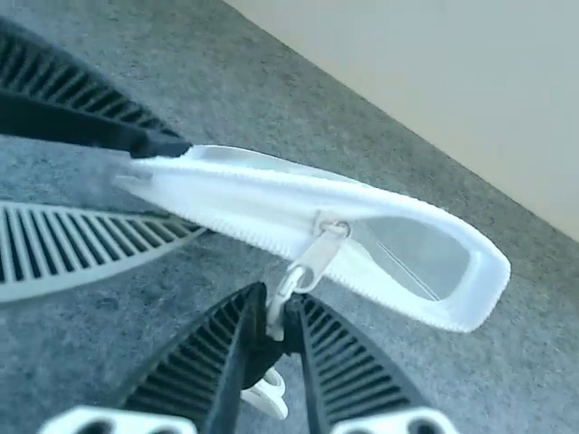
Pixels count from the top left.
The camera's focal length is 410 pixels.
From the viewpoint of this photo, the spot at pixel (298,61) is 0.468 m away.
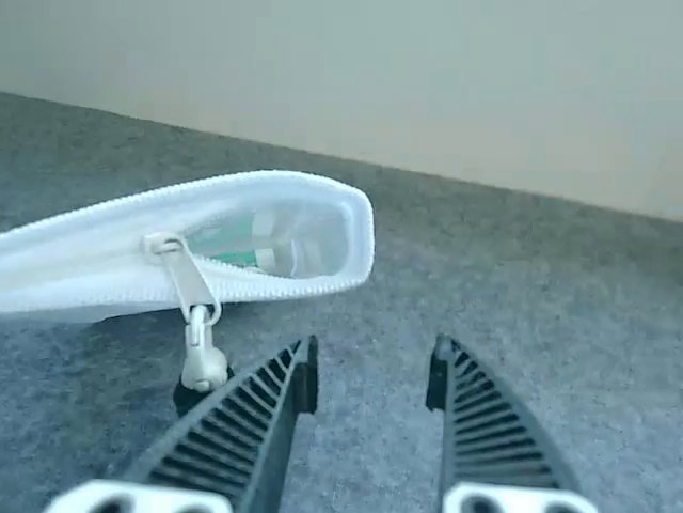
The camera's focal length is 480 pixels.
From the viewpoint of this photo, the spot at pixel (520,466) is 0.085 m away.
